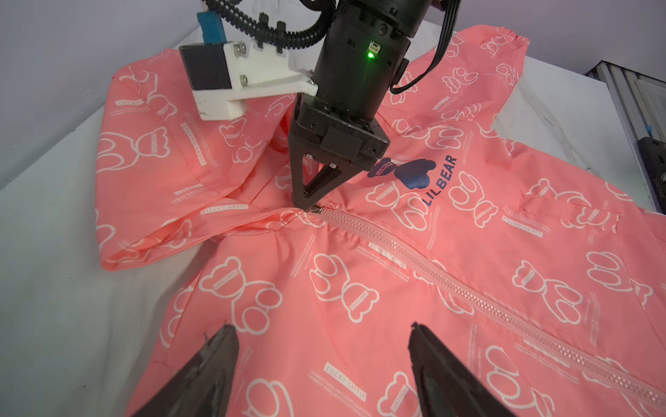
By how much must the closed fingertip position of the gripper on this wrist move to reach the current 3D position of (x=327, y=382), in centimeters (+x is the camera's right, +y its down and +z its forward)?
(-0.1, 7.1, 7.6)

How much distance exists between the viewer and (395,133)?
30.9 centimetres

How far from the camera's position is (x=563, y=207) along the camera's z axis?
27.9cm

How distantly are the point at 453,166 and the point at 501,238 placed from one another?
90 mm

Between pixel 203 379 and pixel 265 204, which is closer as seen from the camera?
pixel 203 379

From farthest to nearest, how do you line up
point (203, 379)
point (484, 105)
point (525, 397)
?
point (484, 105)
point (525, 397)
point (203, 379)

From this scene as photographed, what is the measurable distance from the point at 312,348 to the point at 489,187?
0.258 m

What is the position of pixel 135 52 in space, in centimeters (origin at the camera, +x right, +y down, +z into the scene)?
(-25.9, -19.0, 31.0)

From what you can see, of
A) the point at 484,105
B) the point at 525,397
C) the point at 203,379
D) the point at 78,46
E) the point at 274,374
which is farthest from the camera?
the point at 484,105

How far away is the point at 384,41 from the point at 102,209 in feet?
0.811

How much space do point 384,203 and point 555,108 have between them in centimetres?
42.5

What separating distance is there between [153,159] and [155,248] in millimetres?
81

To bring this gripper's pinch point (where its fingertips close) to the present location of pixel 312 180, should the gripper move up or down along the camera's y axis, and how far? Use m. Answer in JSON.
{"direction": "up", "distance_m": 0.073}

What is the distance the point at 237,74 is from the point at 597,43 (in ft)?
2.579

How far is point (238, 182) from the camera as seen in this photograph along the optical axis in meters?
0.238

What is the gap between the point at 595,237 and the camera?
0.881 feet

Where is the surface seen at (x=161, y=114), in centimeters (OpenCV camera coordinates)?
(-17.2, -8.7, 23.7)

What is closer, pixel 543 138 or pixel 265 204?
pixel 265 204

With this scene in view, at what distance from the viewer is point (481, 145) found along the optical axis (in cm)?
29.9

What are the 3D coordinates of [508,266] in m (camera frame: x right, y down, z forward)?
(0.186, 0.059, 0.242)

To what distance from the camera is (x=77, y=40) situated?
254 mm

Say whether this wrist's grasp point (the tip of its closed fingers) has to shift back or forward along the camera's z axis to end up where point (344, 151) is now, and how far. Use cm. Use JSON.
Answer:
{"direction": "forward", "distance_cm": 7.2}

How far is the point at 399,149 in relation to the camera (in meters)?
0.283

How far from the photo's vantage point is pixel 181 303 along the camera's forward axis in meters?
0.185

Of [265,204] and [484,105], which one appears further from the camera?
[484,105]

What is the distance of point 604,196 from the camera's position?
29.0 centimetres

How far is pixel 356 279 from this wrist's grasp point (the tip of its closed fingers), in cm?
11.9
